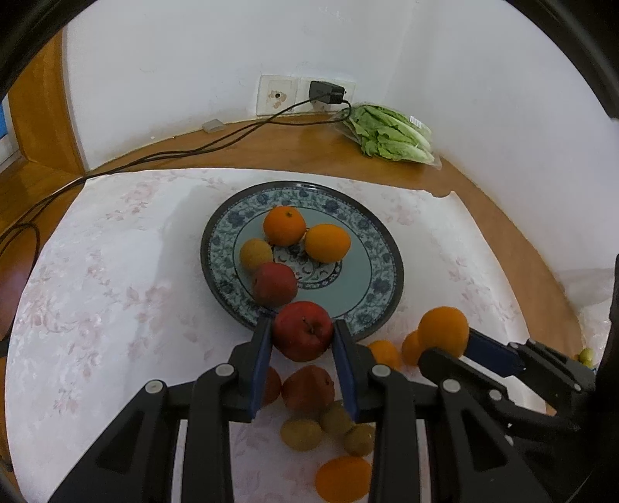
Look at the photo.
- Which sits closer to the camera, point x=416, y=204 or point x=186, y=271, in this frame?
- point x=186, y=271
- Looking at this photo, what's the depth of point x=146, y=286? Round it.
- about 0.16 metres
- What's the depth of point x=428, y=389 in this frame? Round it.
- about 0.07 metres
- Which one is closer up, point x=285, y=395 or point x=130, y=318?
- point x=285, y=395
- Now find how far point x=186, y=271 is from point x=285, y=395. Round it.
- about 0.12 metres
- Is point x=437, y=286 nearer than 0.1 metres to the camera or not?
- no
- Distance, point x=146, y=286 to point x=437, y=286? Round it.
- about 0.28 metres
- How long would a straight line from point x=130, y=318 to point x=416, y=204 be? Round it.
- about 0.36 metres
